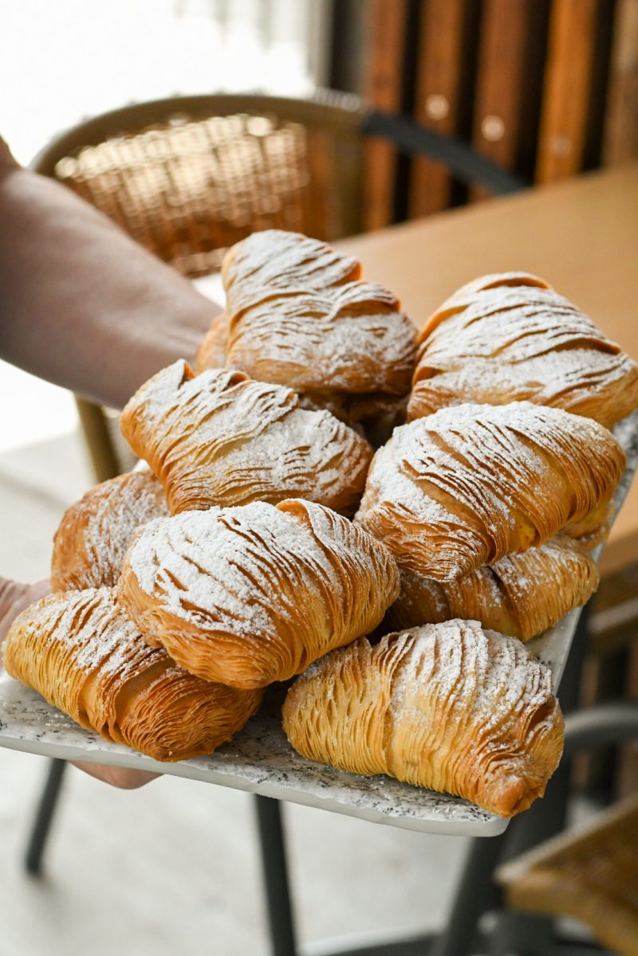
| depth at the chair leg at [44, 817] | 1.84 m |
